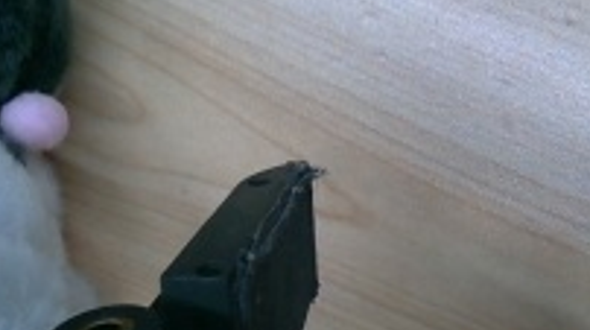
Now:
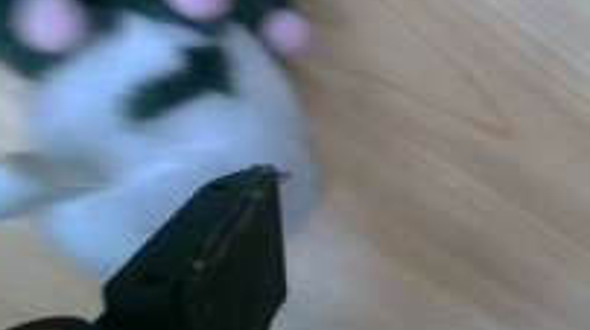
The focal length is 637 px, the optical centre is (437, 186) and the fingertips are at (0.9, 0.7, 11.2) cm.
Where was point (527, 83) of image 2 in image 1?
[372, 155]
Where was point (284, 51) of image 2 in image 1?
[29, 140]
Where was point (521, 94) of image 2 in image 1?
[366, 170]
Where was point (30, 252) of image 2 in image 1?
out of view
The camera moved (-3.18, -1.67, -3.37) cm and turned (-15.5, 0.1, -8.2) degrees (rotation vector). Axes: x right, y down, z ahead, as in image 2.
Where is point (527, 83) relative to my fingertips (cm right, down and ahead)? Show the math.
In image 1: (372, 155)
Lens distortion: small
With the camera's turn undone = (372, 155) rotated by (15.5, -0.1, 8.2) degrees = (386, -34)
Parallax in x = 386 - 527 = -141 px
Pixels from centre = 386 - 437 = -51 px
Depth = (focal length · move right - pixels from centre · move ahead) / parallax = (637 · (-3.18) - (-51) · (-3.37)) / (-141) = (-2025.66 - 171.87) / (-141) = -2197.53 / (-141) = 15.6 cm
Right of the camera = (x - centre x) · depth / focal length = (527 - 437) · 15.6 / 637 = 2.2 cm
Down from the camera = (y - centre y) · depth / focal length = (83 - 186) · 15.6 / 637 = -2.5 cm
Offset = (right, down, depth) - fingertips = (2.2, -2.5, 15.6) - (0.9, 0.7, 11.2) = (1.3, -3.2, 4.4) cm
Between the fingers? no
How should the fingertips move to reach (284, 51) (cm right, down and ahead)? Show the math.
In image 1: (29, 140)
Lens distortion: small
With the camera's turn undone = (29, 140) rotated by (15.5, -0.1, 8.2) degrees = (22, -105)
Parallax in x = 22 - 284 = -262 px
Pixels from centre = 22 - 437 = -415 px
Depth = (focal length · move right - pixels from centre · move ahead) / parallax = (637 · (-3.18) - (-415) · (-3.37)) / (-262) = (-2025.66 - 1398.55) / (-262) = -3424.21 / (-262) = 13.1 cm
Right of the camera = (x - centre x) · depth / focal length = (284 - 437) · 13.1 / 637 = -3.1 cm
Down from the camera = (y - centre y) · depth / focal length = (51 - 186) · 13.1 / 637 = -2.8 cm
Offset = (right, down, depth) - fingertips = (-3.1, -2.8, 13.1) - (0.9, 0.7, 11.2) = (-4.0, -3.5, 1.9) cm
Between the fingers? no
